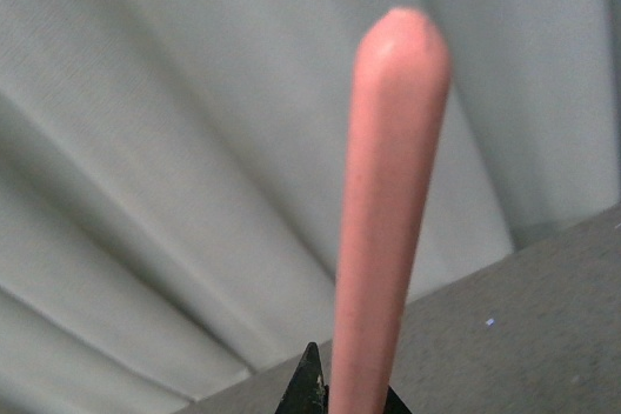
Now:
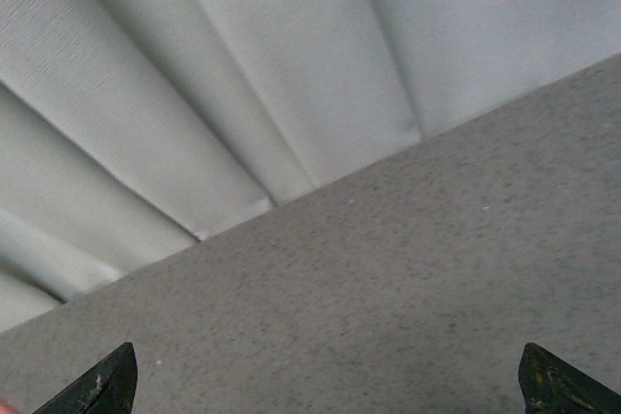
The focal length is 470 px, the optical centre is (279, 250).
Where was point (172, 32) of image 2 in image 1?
[165, 270]
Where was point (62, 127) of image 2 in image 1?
[87, 339]
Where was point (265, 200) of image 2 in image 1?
[244, 370]
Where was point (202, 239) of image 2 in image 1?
[197, 400]
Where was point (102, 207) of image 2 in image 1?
[115, 383]
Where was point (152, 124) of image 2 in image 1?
[152, 331]
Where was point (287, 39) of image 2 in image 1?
[244, 277]
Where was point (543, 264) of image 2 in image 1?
out of view
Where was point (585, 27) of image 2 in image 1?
[467, 248]
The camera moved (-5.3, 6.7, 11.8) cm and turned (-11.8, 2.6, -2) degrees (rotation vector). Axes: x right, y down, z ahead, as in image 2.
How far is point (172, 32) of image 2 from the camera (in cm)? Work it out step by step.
Same point in image 1: (165, 270)
Lens distortion: small
Corrected for the turn = (165, 270) rotated by (11.8, -2.6, 2) degrees = (141, 168)
Parallax in y = 168 - 32 = 136 px
Pixels from centre = 168 - 250 = -82 px
Depth = (focal length × move down - pixels from centre × move ahead) / parallax = (470 × 6.7 - (-82) × 11.8) / 136 = (3149 - (-967.6)) / 136 = 4116.6 / 136 = 30.3 cm
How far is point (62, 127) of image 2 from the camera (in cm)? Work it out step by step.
Same point in image 1: (87, 339)
Lens distortion: small
Corrected for the turn = (87, 339) rotated by (11.8, -2.6, 2) degrees = (64, 235)
Parallax in y = 235 - 127 = 108 px
Pixels from centre = 235 - 250 = -15 px
Depth = (focal length × move down - pixels from centre × move ahead) / parallax = (470 × 6.7 - (-15) × 11.8) / 108 = (3149 - (-177)) / 108 = 3326 / 108 = 30.8 cm
